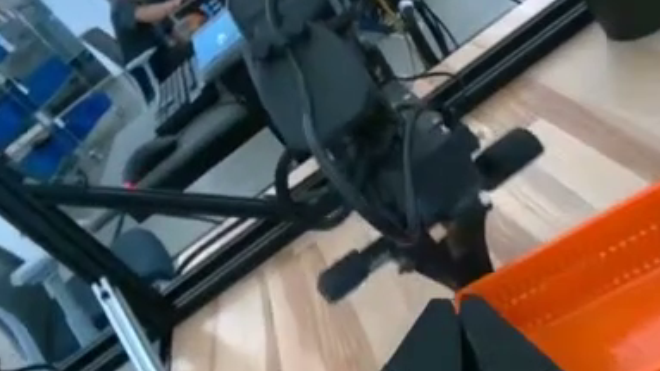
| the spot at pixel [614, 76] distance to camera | 22.1 in |
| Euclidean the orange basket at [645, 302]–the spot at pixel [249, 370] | 14.8 in |
